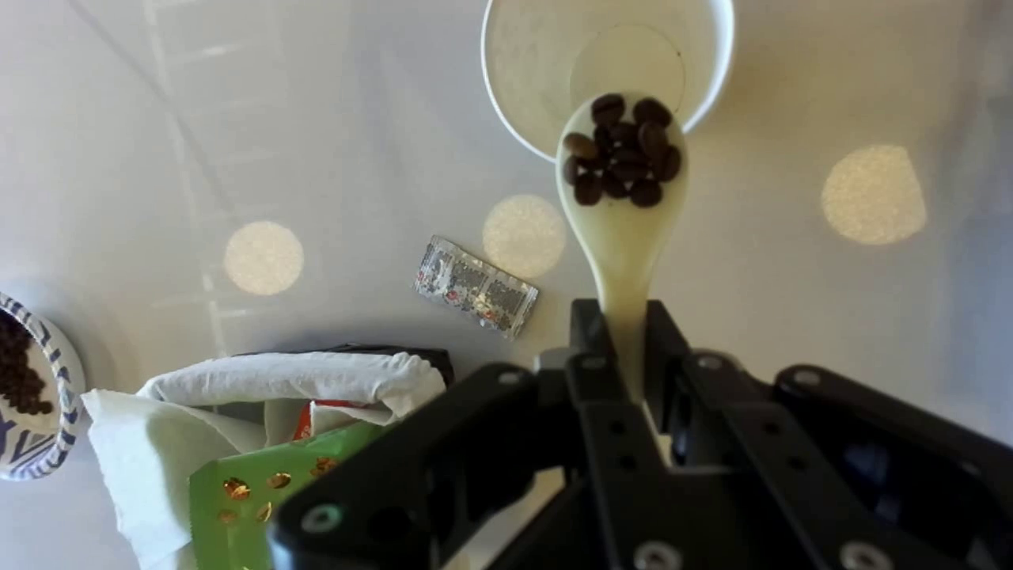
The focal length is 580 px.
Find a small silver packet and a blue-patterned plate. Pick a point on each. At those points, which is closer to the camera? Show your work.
Small silver packet: at (475, 285), depth ≈ 35.2 cm
Blue-patterned plate: at (67, 373), depth ≈ 41.3 cm
Depths: 35.2 < 41.3
Closer to the camera: small silver packet
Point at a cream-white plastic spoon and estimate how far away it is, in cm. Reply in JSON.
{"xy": [624, 252], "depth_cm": 15.6}
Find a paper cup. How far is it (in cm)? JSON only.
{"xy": [523, 86], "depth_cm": 23.7}
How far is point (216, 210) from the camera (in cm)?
39.4
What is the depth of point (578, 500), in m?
0.089
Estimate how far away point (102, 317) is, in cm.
43.9
